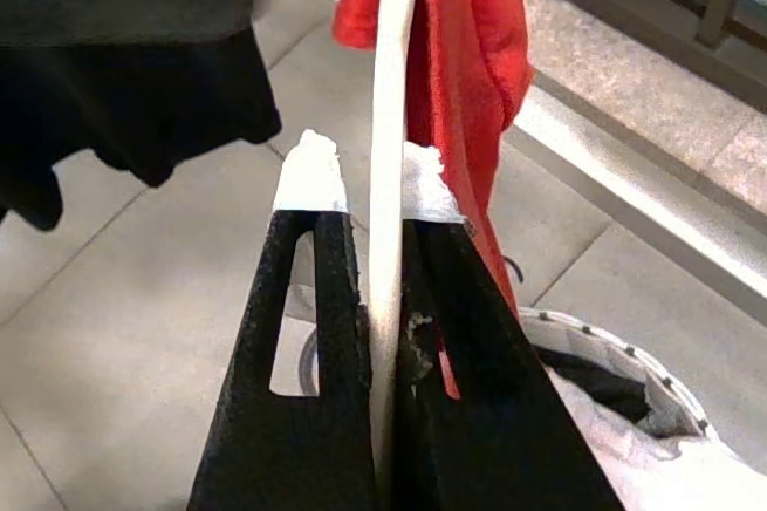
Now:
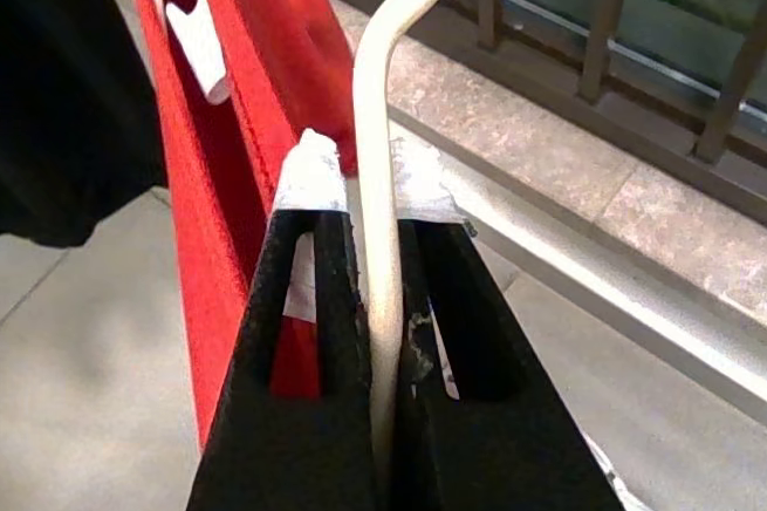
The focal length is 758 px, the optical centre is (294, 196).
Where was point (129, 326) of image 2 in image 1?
[214, 254]
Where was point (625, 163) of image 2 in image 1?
[741, 112]
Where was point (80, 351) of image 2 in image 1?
[166, 273]
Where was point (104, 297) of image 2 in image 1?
[192, 221]
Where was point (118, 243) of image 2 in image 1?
[206, 176]
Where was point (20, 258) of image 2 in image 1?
[108, 181]
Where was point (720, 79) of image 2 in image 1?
out of view
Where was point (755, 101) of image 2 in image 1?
out of view
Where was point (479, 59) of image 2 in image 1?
out of view
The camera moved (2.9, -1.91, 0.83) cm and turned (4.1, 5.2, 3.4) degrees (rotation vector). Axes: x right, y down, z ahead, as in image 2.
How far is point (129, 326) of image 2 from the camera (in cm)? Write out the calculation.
Match in image 1: (214, 254)
Lens distortion: small
With the camera's turn undone = (214, 254) rotated by (-4.1, -5.2, -3.4) degrees = (148, 317)
Shift in x = 148 - 129 = 19 px
Pixels from centre = 148 - 294 = -146 px
Depth = (focal length · move right - pixels from centre · move ahead) / shift = (758 · 2.9 - (-146) · 0.83) / 19 = (2198.2 - (-121.18)) / 19 = 2319.38 / 19 = 122.1 cm
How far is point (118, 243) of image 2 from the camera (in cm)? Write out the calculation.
Match in image 1: (206, 176)
Lens distortion: small
With the camera's turn undone = (206, 176) rotated by (-4.1, -5.2, -3.4) degrees = (136, 238)
Shift in x = 136 - 118 = 18 px
Pixels from centre = 136 - 294 = -158 px
Depth = (focal length · move right - pixels from centre · move ahead) / shift = (758 · 2.9 - (-158) · 0.83) / 18 = (2198.2 - (-131.14)) / 18 = 2329.34 / 18 = 129.4 cm
